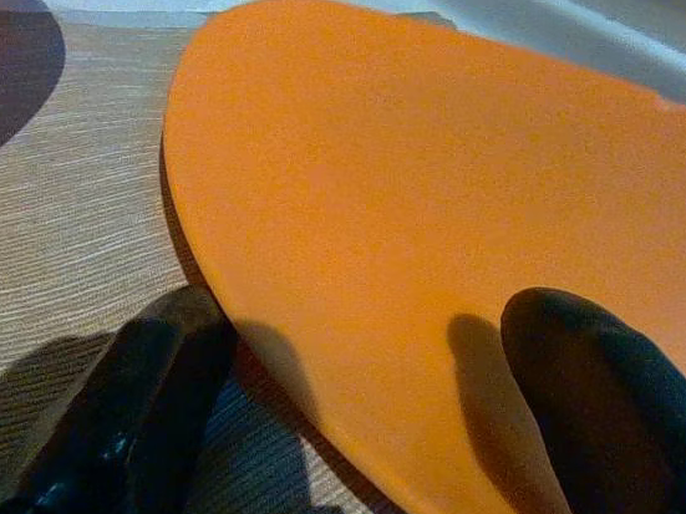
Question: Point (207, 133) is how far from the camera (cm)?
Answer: 12 cm.

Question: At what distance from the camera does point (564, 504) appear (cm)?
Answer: Point (564, 504) sits about 8 cm away.

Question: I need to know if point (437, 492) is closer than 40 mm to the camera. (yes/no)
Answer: No.

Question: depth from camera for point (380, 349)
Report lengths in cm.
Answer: Somewhere near 10 cm.

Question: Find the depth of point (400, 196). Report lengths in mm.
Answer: It's about 138 mm away.

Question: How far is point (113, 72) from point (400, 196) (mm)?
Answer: I get 102 mm.

